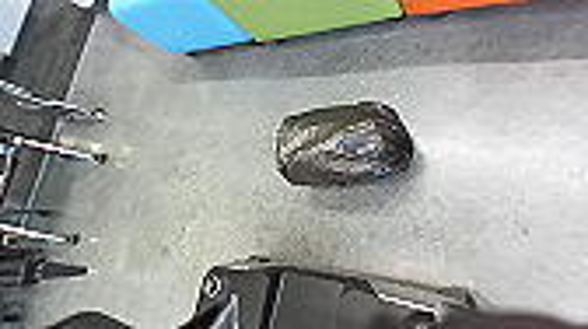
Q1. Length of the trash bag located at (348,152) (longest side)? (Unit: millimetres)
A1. 338 mm.

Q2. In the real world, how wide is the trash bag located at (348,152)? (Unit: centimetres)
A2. 19.7 cm.

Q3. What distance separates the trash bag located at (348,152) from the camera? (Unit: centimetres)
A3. 79.1 cm.

